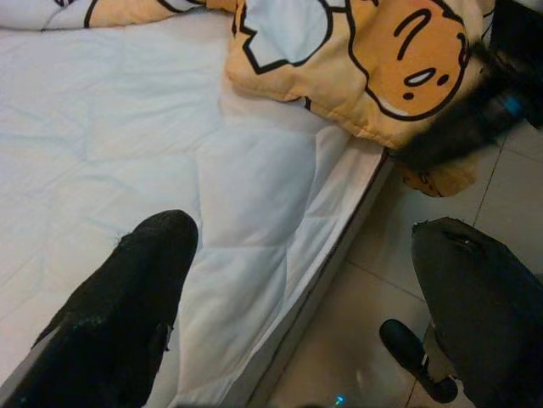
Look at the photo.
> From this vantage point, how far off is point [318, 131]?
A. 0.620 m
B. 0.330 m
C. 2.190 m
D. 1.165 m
B. 0.330 m
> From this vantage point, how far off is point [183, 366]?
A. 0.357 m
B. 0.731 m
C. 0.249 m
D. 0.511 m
C. 0.249 m
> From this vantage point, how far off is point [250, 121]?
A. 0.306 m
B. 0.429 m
A. 0.306 m
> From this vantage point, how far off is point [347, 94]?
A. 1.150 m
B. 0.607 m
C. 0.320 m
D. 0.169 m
C. 0.320 m
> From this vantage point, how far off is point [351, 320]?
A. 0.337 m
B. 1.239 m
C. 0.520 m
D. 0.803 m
D. 0.803 m
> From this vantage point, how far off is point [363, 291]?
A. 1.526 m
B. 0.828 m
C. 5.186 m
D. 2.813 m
B. 0.828 m
